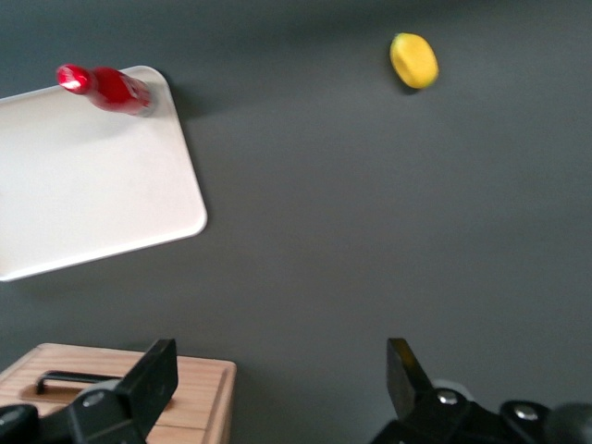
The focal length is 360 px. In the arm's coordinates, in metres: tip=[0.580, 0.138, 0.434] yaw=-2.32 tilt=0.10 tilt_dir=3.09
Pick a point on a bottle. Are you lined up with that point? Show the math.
Bottle: pixel (117, 92)
Spot straight below the gripper: (278, 202)
Offset right in the picture ≈ -0.167 m
Offset up in the picture ≈ 0.149 m
Picture right, in the arm's axes = (cos(yaw), sin(yaw)) = (cos(-2.32), sin(-2.32)) = (-0.681, -0.732)
Picture up, in the arm's axes = (-sin(yaw), cos(yaw)) = (0.732, -0.681)
Move = offset right × picture right + offset up × picture up = -0.167 × (-0.681, -0.732) + 0.149 × (0.732, -0.681) = (0.223, 0.021) m
Goal = tip + move = (0.580, 0.138) + (0.223, 0.021) = (0.803, 0.159) m
Distance to move = √(0.223² + 0.021²) = 0.224 m
Lined up (within 0.02 m)? 0.224 ≥ 0.02, so no
